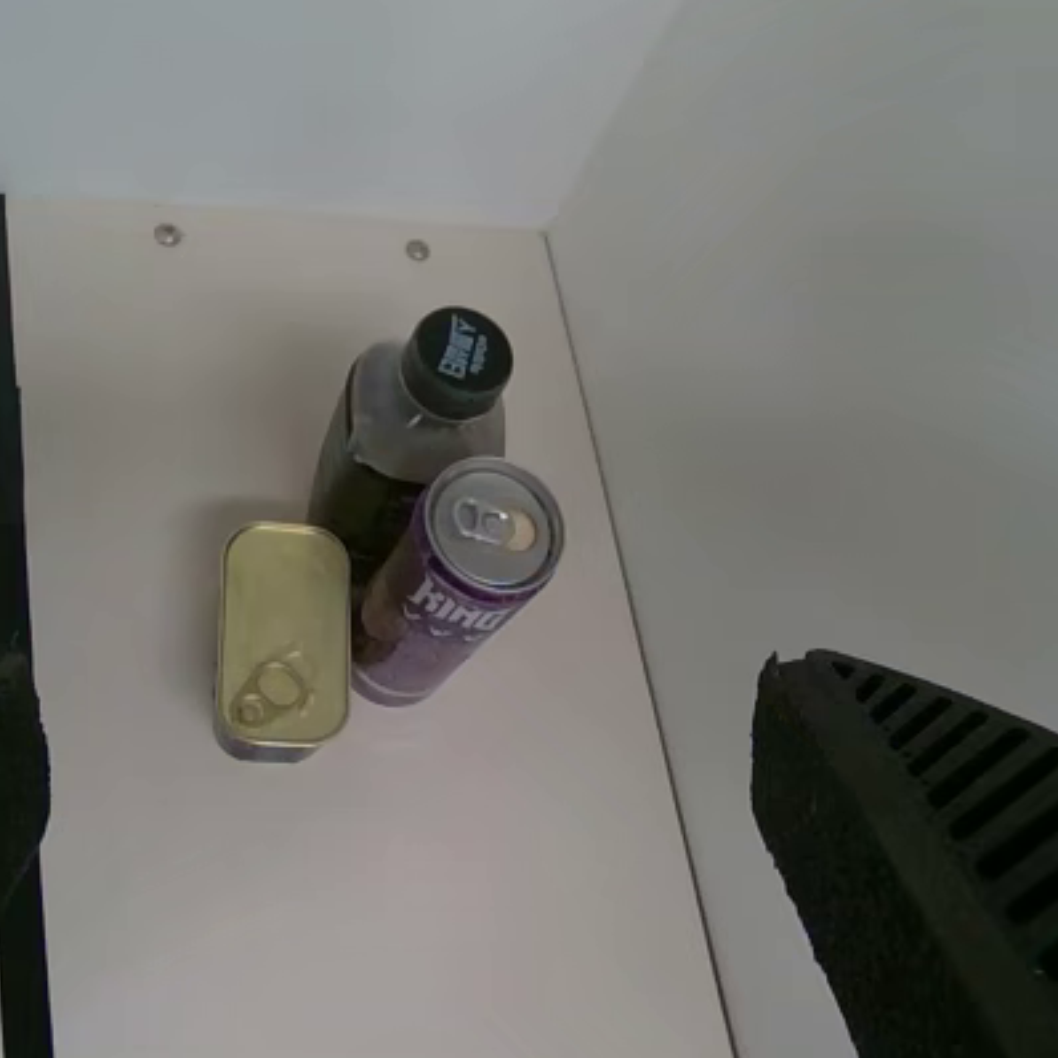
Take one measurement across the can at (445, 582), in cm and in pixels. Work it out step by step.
Actual span ≈ 5.0 cm
Edges: (403, 540), (495, 632)
Span in pixels = sqrt((495 - 403)^2 + (632 - 540)^2) = 130 px
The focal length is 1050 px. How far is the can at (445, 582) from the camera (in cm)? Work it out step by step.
Depth = focal length * actual span / span in pixels = 1050 * 5.0 / 130 = 40.4 cm
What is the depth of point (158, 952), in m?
0.434
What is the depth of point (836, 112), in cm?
41.1
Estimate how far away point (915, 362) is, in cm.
38.5
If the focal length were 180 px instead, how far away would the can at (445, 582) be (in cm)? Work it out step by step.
Depth = focal length * actual span / span in pixels = 180 * 5.0 / 130 = 6.9 cm
